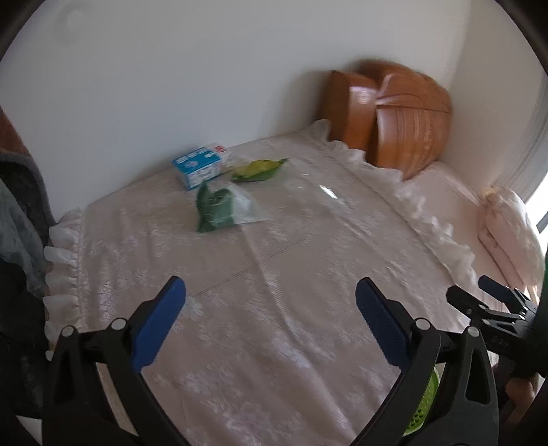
From the camera, how far is the surface at (247, 73), in cm? Digits only.
35.7
How far is the surface at (154, 241) located from the surface at (287, 162), in cm? Digits only.
30.7
The white wall at (171, 86) is how far from the yellow-green wrapper at (259, 169), in cm? Digits only.
23.5
Would you say the surface at (285, 200) sits under 90 centimetres away from the camera? Yes or no?
yes
i need the depth for the white wall at (171, 86)
Give it in cm. Digits only.
29.6
Quick one: depth of the yellow-green wrapper at (259, 169), in cm? Digits only.
37.6
